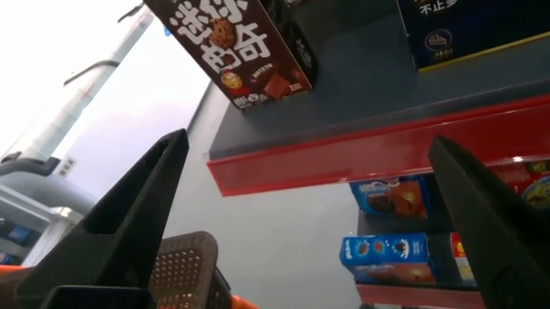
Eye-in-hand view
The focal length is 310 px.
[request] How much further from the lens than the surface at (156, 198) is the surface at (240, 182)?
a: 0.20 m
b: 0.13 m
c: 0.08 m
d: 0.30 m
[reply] a
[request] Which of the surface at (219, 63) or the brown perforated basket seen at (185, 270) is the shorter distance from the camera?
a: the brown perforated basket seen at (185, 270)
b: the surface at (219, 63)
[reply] b
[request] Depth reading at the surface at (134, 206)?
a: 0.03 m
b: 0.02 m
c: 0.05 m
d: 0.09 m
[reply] d
